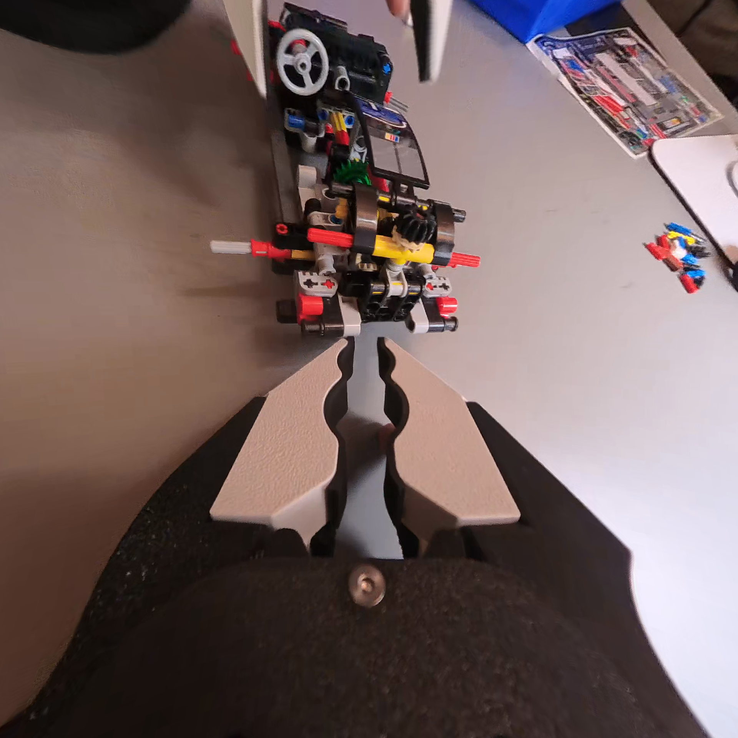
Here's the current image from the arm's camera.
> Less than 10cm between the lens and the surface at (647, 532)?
No.
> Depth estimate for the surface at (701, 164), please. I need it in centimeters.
30.1cm.
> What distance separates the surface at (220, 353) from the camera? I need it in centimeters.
15.0cm.
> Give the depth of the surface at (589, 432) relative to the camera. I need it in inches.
7.0in.
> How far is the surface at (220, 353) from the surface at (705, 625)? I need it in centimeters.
27.7cm.
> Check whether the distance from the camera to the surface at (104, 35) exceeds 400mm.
No.
